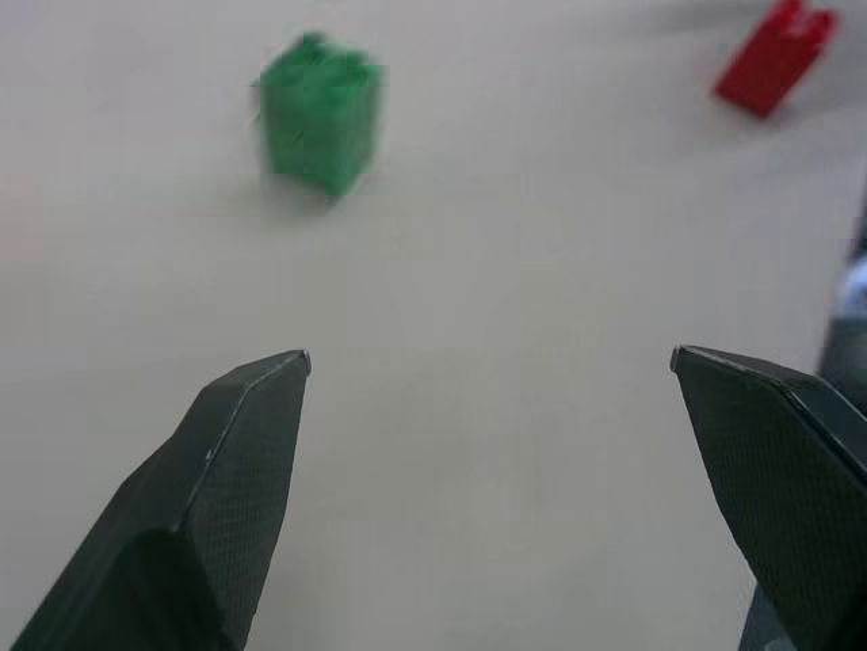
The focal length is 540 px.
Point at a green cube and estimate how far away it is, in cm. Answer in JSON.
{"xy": [320, 88], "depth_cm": 17.6}
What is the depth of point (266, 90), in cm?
17.6
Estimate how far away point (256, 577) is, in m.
0.071
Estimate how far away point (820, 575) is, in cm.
6.4
